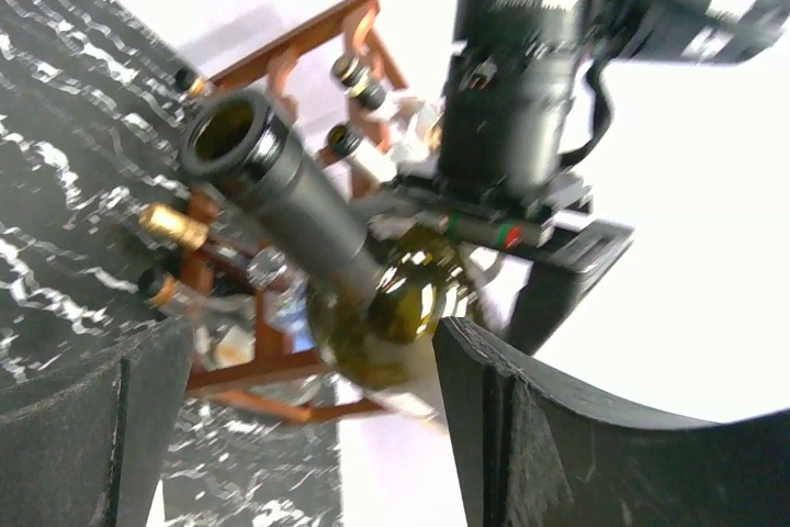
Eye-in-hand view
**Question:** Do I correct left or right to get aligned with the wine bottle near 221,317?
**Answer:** Left

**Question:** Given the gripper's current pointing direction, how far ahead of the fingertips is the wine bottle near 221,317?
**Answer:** 19.3 centimetres

